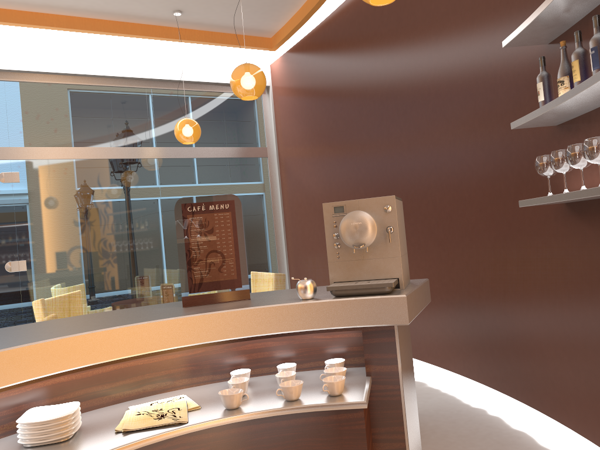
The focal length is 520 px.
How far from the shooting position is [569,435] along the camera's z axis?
3.09 m

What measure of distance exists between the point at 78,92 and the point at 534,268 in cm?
543

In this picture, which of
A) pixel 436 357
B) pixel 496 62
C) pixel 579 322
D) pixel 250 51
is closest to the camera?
pixel 579 322

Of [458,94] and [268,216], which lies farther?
[268,216]

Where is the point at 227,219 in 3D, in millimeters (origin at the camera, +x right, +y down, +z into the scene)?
(-281, -22, 2015)

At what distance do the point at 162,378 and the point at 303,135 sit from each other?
202 inches

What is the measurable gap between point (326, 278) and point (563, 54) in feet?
14.1

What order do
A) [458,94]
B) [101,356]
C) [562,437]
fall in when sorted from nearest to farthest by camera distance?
1. [101,356]
2. [562,437]
3. [458,94]

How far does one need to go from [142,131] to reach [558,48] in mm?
5086

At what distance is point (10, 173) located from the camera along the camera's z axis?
583 cm

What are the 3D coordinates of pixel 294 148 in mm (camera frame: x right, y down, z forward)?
(-74, -1013, 6882)

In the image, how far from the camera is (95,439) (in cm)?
143

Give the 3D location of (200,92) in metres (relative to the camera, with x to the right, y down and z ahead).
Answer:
(-1.33, -1.77, 6.94)

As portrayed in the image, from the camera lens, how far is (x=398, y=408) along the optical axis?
1780 mm

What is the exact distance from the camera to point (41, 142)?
236 inches

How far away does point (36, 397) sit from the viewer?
5.22 feet

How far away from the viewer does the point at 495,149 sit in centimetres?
348

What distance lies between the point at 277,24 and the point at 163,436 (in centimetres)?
593

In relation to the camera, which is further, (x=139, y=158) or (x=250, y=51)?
(x=250, y=51)

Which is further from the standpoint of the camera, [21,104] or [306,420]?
[21,104]

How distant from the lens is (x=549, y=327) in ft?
10.0

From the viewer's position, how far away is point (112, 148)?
250 inches

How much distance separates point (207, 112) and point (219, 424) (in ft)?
19.5
